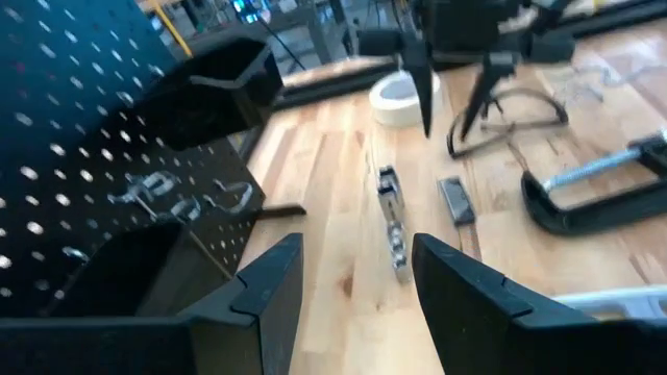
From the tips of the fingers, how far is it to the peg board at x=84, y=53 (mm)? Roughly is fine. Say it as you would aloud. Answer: Two hundred ninety-one millimetres
